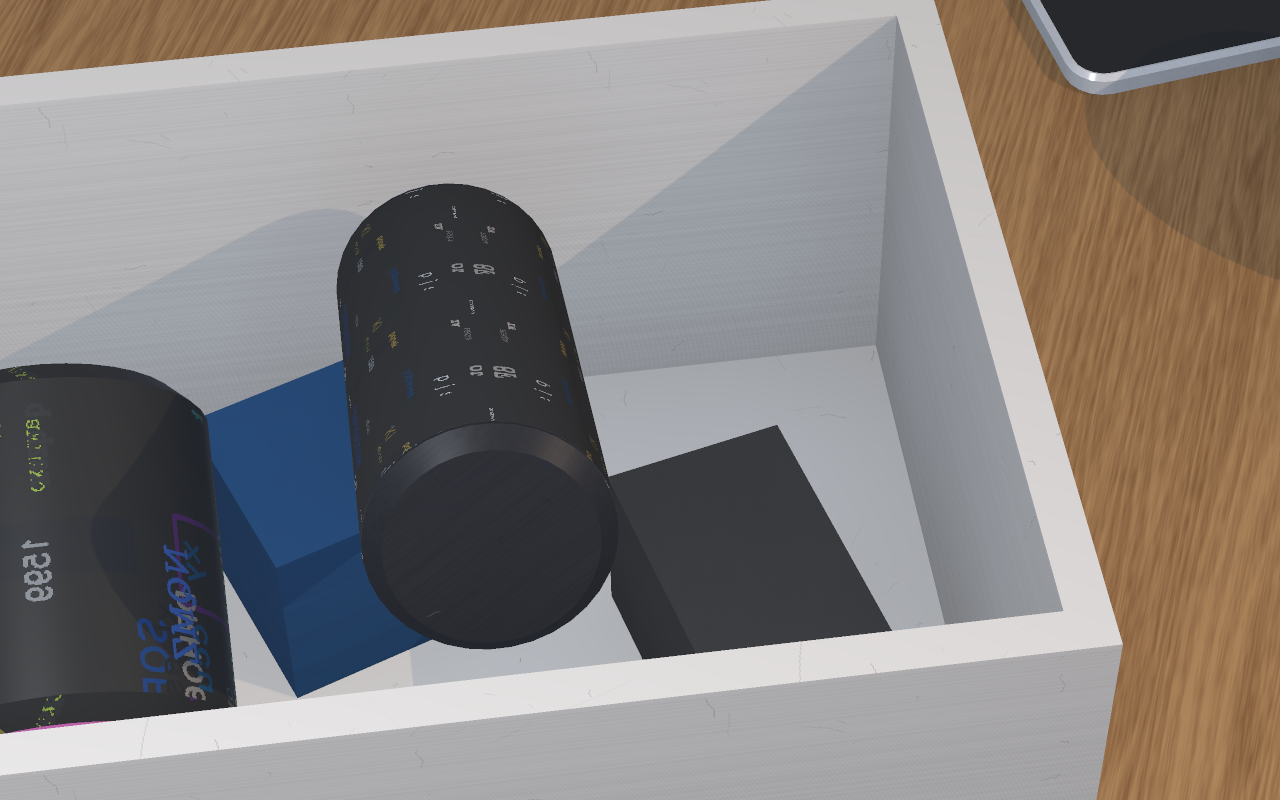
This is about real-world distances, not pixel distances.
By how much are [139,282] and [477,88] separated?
103mm

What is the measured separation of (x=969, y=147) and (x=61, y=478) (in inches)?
8.59

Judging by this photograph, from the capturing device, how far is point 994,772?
2.137 ft

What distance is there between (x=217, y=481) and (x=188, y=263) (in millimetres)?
62

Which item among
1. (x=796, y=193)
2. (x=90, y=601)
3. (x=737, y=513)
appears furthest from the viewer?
(x=796, y=193)

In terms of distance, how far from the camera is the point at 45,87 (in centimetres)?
73.4

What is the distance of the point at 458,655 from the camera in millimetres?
769

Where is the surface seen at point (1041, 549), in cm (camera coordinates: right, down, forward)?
(8.3, 3.1, 64.4)

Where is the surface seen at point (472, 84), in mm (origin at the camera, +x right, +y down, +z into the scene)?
(-40, -75, 745)

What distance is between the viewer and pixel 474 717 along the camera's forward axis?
0.613 meters

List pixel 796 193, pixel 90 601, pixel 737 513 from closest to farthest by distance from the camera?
pixel 90 601
pixel 737 513
pixel 796 193

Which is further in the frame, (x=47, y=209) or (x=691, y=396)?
(x=691, y=396)

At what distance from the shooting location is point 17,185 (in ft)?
2.461

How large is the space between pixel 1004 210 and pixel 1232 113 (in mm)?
78

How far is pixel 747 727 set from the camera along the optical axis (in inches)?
24.69

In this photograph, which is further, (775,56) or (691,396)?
(691,396)

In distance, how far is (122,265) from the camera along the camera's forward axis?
2.543 ft

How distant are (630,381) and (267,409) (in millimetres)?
114

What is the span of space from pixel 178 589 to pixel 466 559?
88mm

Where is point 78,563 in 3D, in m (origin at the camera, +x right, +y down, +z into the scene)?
(-0.122, 0.036, 0.682)

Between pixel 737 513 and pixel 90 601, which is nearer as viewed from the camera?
pixel 90 601

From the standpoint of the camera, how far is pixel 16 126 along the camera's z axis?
28.98 inches

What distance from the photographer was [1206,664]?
76.8cm
